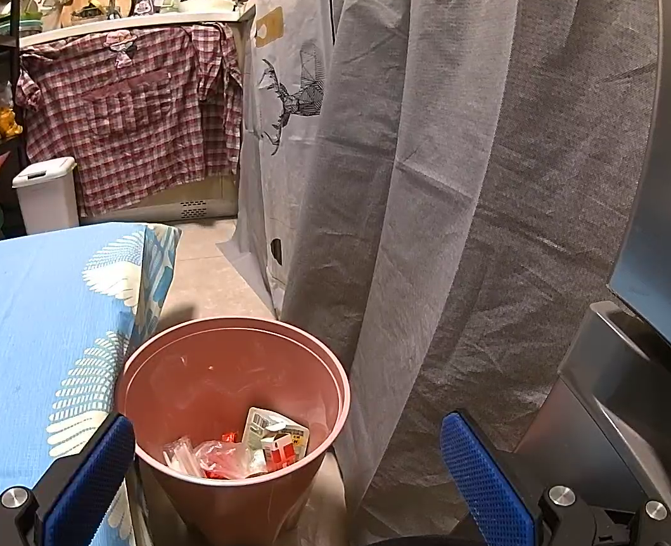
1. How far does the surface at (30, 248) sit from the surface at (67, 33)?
About 95.9 centimetres.
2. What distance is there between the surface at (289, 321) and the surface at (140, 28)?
About 119.4 centimetres.
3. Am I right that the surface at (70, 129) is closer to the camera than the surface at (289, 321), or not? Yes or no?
No.
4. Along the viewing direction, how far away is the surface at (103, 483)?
About 7.5 centimetres.
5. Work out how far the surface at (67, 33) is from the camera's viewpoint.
About 91.5 centimetres.
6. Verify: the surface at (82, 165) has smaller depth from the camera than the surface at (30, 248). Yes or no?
No.
